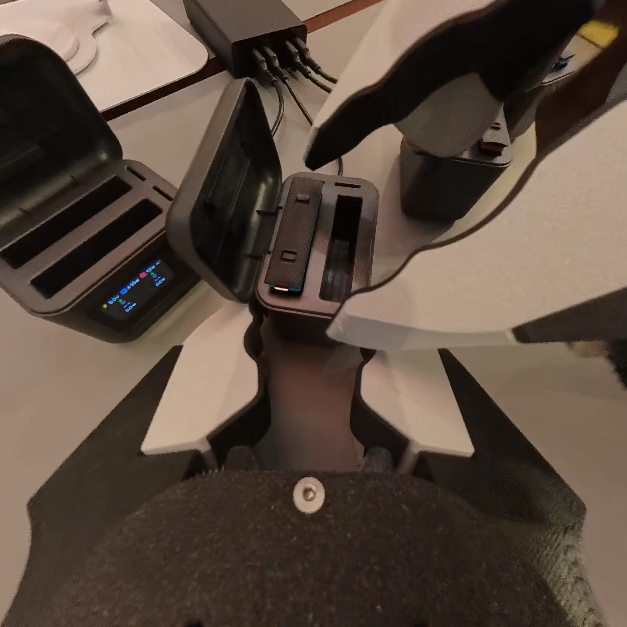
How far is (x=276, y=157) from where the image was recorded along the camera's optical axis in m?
0.13

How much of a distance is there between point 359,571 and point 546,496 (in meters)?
0.04

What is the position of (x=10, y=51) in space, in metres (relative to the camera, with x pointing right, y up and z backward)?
(-0.101, 0.087, -0.087)

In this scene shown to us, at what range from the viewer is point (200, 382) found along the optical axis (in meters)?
0.08

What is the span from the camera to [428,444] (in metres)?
0.06

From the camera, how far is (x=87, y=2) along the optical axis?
9.22 inches

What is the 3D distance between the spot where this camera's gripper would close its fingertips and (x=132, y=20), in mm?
317

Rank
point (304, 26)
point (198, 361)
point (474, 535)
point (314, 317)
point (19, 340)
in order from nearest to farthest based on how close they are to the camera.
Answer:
1. point (474, 535)
2. point (198, 361)
3. point (314, 317)
4. point (19, 340)
5. point (304, 26)

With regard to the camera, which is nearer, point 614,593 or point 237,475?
point 237,475

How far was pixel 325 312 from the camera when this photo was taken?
0.342 feet

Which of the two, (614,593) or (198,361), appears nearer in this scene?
(198,361)

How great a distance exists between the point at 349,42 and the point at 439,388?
13.45 inches

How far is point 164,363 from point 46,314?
57 millimetres

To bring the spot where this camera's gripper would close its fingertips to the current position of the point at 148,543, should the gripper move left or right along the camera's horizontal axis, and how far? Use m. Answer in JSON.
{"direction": "left", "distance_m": 0.026}

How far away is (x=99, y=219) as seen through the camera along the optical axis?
113mm

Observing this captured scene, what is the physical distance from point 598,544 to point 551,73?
279mm

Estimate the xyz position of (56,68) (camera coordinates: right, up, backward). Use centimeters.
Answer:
(-9.5, 9.1, -9.8)

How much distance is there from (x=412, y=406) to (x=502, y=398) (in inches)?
4.51

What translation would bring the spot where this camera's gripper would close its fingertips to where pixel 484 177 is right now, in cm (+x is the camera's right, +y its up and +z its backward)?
(10.0, 6.9, -0.8)

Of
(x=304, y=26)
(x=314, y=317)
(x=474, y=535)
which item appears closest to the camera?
(x=474, y=535)

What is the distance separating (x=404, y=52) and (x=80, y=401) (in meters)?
0.19

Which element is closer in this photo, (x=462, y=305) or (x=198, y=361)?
(x=462, y=305)

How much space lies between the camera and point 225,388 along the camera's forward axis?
7.5 centimetres

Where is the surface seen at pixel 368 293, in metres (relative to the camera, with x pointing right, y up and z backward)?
(0.015, 0.006, -0.072)

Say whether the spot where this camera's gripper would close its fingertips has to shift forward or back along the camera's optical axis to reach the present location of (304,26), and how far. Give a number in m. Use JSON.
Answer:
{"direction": "forward", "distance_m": 0.075}

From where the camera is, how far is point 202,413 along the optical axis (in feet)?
0.22

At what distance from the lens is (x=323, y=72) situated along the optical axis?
218 mm
